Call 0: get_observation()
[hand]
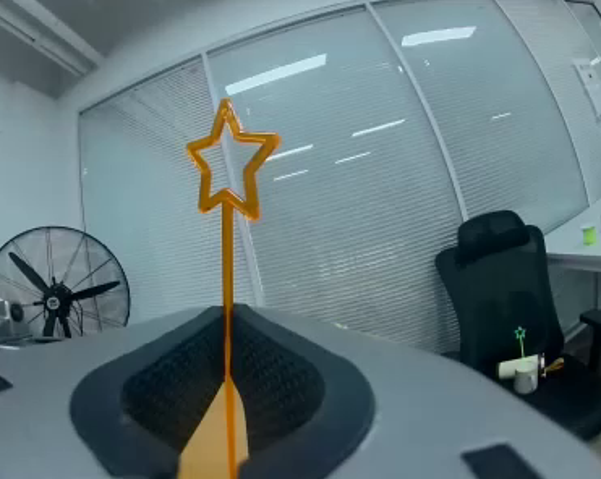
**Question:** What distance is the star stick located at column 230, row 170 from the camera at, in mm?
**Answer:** It's about 1194 mm away.

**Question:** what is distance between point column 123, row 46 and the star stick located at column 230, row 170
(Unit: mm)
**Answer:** They're about 1382 mm apart.

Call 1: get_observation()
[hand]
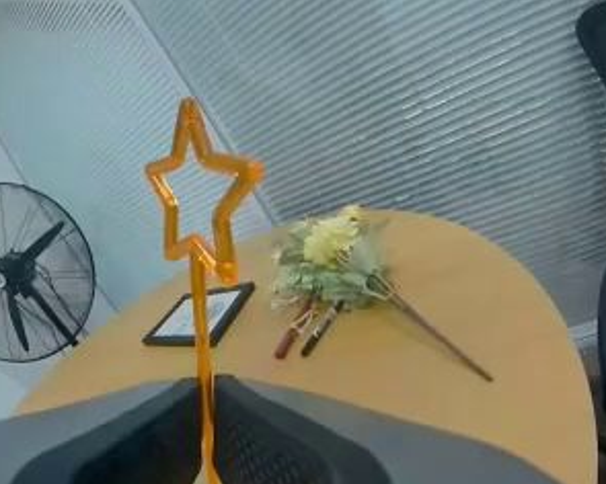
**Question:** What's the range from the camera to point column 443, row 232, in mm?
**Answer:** Estimated at 449 mm.

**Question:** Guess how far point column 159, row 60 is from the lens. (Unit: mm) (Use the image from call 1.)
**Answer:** I'd say 713 mm.

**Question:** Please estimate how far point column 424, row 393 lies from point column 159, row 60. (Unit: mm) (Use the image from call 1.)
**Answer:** Just about 918 mm.

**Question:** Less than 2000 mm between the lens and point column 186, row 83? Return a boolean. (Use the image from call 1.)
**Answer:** true

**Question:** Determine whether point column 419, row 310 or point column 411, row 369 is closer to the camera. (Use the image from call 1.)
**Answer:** I'd say point column 411, row 369.

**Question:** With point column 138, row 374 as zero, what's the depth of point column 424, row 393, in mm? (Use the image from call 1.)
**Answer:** Close to -196 mm.

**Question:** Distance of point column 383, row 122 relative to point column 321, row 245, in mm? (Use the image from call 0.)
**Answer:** approx 701 mm

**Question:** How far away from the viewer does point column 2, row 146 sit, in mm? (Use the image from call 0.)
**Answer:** Estimated at 692 mm.

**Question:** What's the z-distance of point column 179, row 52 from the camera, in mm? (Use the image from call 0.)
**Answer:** Maybe 1136 mm.

